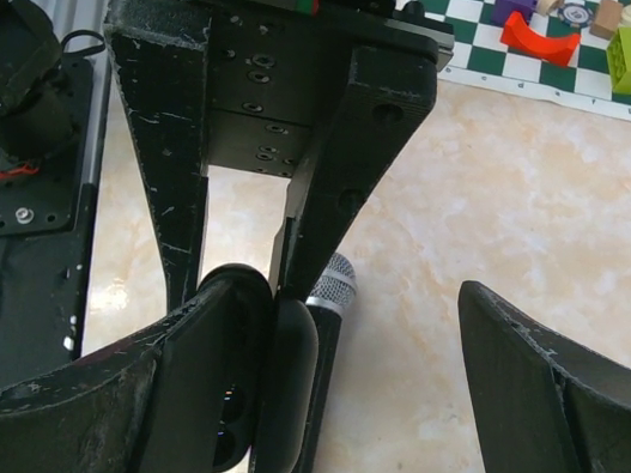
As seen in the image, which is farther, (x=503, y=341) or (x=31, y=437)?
(x=503, y=341)

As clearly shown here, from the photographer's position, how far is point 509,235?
42.8 cm

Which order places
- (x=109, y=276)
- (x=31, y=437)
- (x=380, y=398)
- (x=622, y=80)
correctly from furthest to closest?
(x=622, y=80) → (x=109, y=276) → (x=380, y=398) → (x=31, y=437)

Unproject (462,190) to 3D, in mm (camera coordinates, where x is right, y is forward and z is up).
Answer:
(132, 451, 41)

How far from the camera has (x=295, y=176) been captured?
18.4cm

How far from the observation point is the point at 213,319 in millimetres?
126

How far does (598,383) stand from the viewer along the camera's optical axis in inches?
2.97

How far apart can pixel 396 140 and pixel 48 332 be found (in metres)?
0.371

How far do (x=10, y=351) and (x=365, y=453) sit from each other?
27.2 cm

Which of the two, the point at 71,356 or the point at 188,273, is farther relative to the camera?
the point at 71,356

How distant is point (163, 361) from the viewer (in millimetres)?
94

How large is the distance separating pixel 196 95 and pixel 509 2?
0.508 metres

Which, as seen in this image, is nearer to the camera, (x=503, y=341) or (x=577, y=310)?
(x=503, y=341)

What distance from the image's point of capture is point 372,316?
1.320ft

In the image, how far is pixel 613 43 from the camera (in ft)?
1.668

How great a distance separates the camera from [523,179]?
453 mm

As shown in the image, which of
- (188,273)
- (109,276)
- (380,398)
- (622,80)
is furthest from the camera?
(622,80)

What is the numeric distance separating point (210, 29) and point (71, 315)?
1.193ft

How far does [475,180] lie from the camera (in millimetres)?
456

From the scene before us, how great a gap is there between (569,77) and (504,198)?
0.561 feet

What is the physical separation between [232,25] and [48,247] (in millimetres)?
388

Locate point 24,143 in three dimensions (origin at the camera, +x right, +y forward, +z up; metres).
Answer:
(-0.243, 0.454, 0.079)

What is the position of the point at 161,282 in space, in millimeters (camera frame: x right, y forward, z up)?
(-122, 428, -36)
